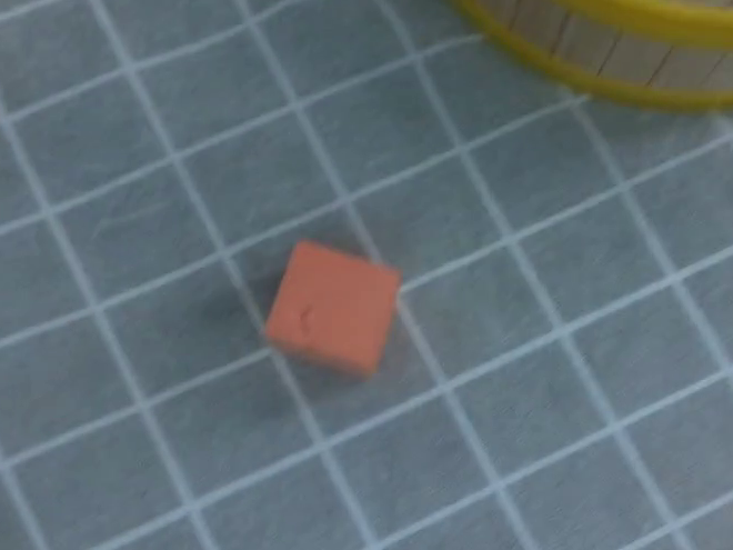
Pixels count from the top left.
Q: Between the spot at 624,230 and the orange cube at 333,307, how far is it?
A: 12.1 cm
Q: what is distance between the spot at 613,89 and the spot at 417,357
A: 12.6 cm
Q: Find the distance between the orange cube at 333,307 and the camera.
A: 33.0 cm
Q: How far from the camera would you say the spot at 247,518 is?
A: 34.4 cm
